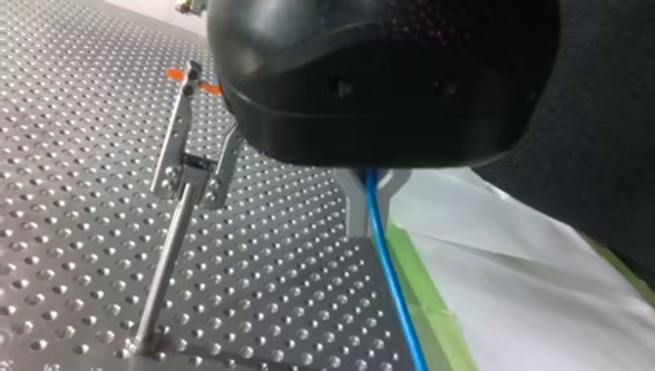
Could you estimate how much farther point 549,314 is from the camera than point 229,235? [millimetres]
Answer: 106 mm
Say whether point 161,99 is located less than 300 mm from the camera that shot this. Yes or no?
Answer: No
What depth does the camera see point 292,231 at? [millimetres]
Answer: 417 mm
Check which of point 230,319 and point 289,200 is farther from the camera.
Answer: Point 289,200
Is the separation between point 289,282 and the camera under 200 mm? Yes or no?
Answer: No
